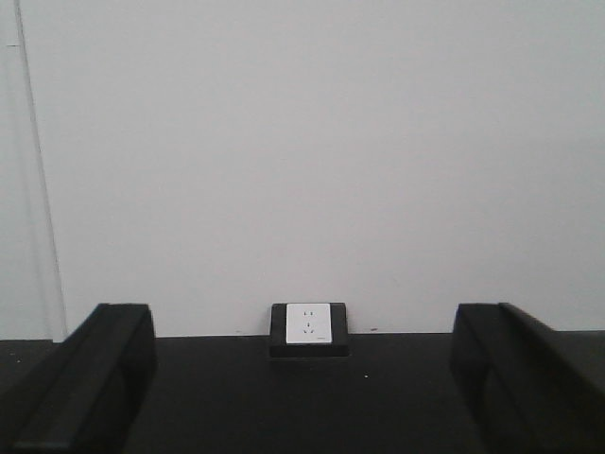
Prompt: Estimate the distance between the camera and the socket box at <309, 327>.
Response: ~87.6 centimetres

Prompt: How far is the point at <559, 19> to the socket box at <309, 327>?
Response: ~70.0 centimetres

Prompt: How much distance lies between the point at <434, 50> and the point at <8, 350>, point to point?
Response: ~98.5 centimetres

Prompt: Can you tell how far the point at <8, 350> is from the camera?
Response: ~92.1 centimetres

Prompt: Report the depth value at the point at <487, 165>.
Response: ~86.5 centimetres

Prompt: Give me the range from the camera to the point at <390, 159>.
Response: ~86.7 centimetres

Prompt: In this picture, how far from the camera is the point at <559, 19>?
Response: ~80.9 centimetres

